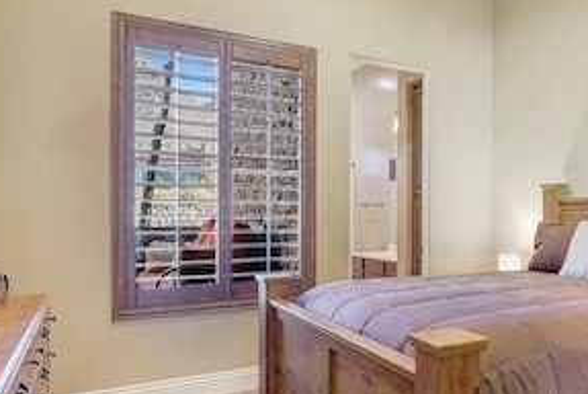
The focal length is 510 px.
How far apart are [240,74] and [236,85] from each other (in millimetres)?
82

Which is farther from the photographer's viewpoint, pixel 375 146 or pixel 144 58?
pixel 375 146

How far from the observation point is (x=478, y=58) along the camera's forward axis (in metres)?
4.51

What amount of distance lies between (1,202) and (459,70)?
11.2ft

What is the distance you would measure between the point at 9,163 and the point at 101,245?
0.63m

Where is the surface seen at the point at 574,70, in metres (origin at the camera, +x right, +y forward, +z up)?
(2.16, 3.57, 0.99)

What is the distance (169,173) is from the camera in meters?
3.54

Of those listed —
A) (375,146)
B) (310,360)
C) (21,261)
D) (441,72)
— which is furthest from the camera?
(375,146)

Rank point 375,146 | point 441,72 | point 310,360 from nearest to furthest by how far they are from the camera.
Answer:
point 310,360, point 441,72, point 375,146

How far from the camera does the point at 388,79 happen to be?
22.2 ft

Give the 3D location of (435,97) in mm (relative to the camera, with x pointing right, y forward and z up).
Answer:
(1269, 4364, 874)

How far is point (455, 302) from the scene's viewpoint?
6.38ft

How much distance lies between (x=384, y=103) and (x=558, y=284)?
190 inches

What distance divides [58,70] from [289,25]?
1.45 metres

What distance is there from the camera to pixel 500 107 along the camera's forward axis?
4423 millimetres

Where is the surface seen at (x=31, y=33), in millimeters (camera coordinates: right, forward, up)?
(-1363, 3404, 897)

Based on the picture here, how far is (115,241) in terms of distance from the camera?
11.4ft

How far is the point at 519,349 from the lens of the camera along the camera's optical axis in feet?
4.67

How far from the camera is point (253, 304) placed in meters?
3.64

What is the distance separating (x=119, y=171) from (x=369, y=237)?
151 inches

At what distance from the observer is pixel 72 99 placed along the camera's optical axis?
11.3ft

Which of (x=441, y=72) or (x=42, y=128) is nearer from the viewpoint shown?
(x=42, y=128)

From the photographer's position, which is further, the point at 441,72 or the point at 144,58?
the point at 441,72
